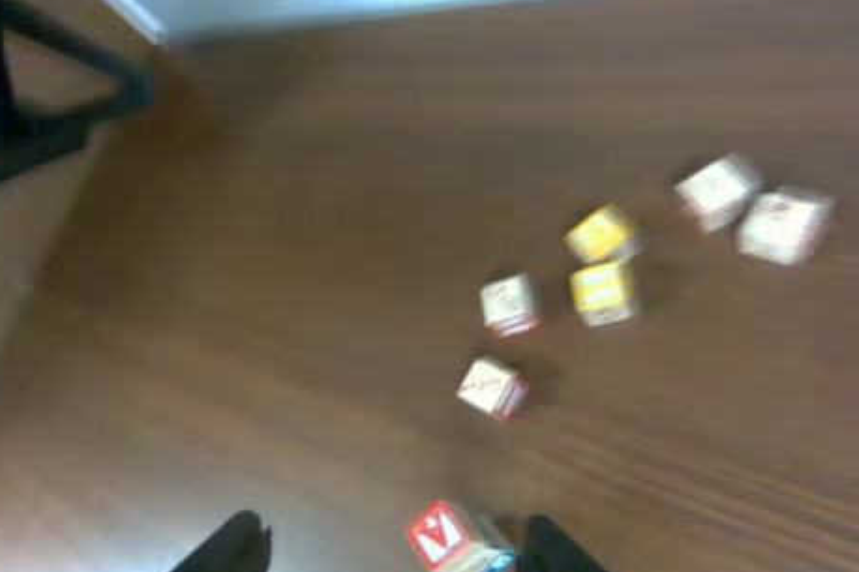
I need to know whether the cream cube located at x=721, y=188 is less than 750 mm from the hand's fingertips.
Yes
